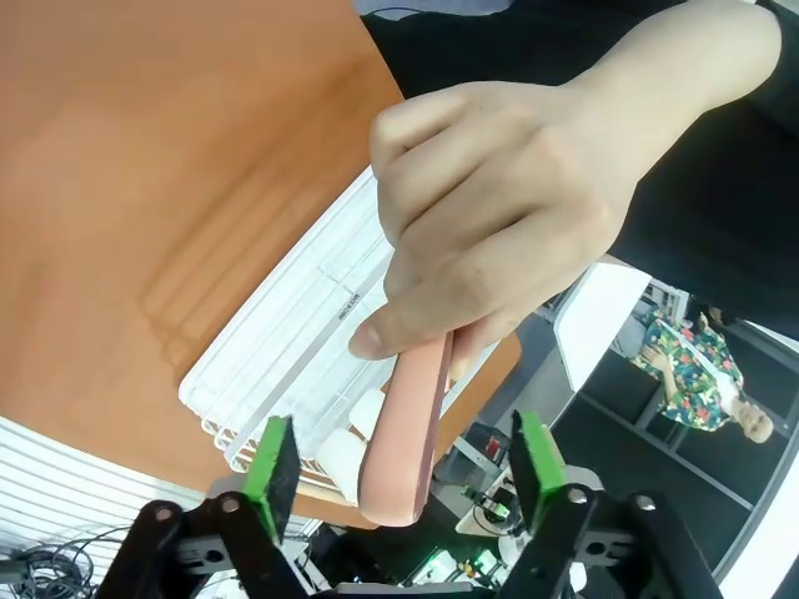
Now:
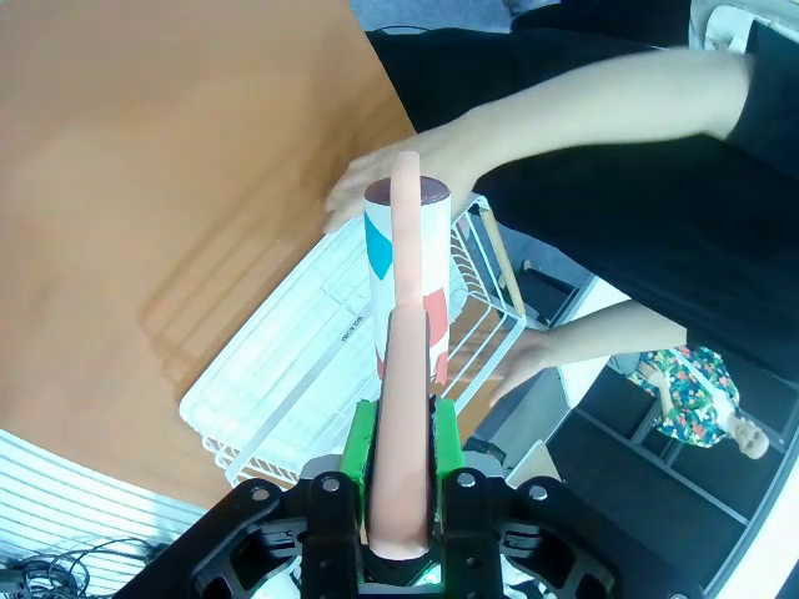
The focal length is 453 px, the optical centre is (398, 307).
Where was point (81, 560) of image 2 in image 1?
[85, 550]
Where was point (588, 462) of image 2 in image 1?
[593, 447]
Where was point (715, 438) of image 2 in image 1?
[720, 422]
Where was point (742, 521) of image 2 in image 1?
[747, 506]
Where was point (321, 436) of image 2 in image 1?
[322, 418]
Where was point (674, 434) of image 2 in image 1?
[679, 418]
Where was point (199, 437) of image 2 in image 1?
[198, 420]
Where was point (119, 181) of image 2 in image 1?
[115, 163]
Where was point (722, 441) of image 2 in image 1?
[726, 424]
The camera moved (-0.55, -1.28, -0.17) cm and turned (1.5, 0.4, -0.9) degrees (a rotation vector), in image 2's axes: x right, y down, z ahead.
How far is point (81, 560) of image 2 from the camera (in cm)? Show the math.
Match in image 1: (85, 550)
Lens distortion: too large to triangulate
Depth by eye ≈ 56.4 cm
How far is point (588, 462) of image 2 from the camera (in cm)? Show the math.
Match in image 1: (593, 447)
Lens distortion: too large to triangulate
Depth by eye ≈ 451.0 cm
